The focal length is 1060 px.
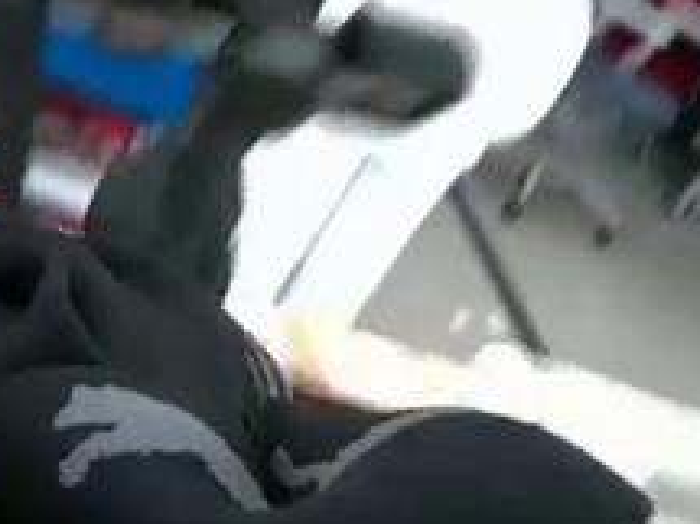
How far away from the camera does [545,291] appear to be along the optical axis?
3171 millimetres

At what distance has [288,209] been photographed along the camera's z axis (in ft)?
6.387

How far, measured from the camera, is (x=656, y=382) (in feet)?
9.772

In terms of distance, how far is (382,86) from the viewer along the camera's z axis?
300 mm

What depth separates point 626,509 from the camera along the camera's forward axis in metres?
0.075

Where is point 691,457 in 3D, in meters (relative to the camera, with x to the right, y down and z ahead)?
(0.139, 0.083, 0.480)

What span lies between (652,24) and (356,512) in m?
3.709

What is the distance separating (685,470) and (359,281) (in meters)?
1.604

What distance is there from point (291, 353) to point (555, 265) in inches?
104.45

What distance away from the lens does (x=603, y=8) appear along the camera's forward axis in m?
3.532

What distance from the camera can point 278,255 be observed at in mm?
2005

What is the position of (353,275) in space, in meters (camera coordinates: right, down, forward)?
(-0.006, 0.026, 2.067)

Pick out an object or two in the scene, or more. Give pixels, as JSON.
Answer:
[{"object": "black garment", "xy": [14, 522]}]

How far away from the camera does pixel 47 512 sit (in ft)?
0.256
